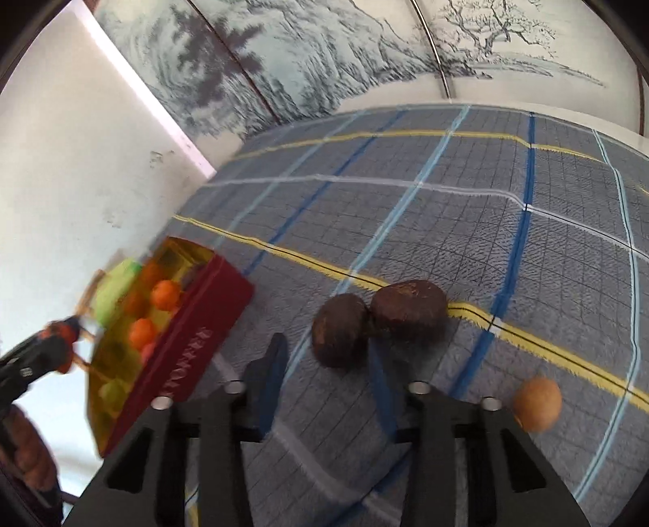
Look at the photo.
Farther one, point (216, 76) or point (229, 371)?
Point (216, 76)
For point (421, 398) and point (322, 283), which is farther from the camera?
Point (322, 283)
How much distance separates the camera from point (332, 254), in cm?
About 19.5 centimetres
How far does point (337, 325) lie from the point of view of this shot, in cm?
About 11.6 centimetres
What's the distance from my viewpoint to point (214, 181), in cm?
About 52.8 centimetres
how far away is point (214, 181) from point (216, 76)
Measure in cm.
About 40.2 centimetres
